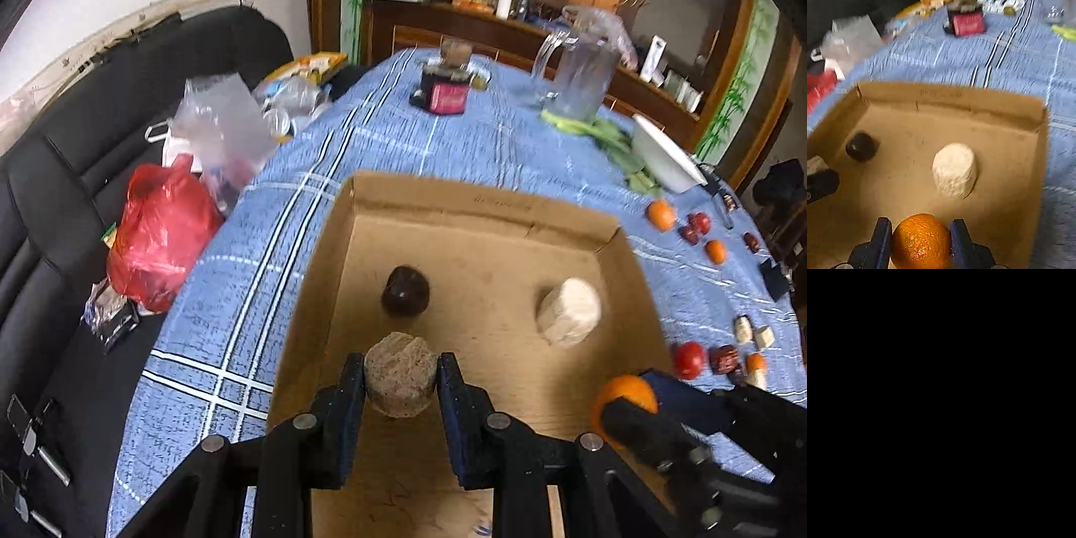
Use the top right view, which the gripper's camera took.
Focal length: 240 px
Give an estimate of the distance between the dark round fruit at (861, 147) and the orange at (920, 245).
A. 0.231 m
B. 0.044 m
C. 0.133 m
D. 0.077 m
C

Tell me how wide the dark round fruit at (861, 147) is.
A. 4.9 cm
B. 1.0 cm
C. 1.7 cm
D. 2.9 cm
D

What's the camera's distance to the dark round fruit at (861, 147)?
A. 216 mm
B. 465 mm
A

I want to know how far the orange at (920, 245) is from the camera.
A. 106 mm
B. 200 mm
A

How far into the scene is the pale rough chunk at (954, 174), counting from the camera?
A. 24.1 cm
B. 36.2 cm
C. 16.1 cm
C

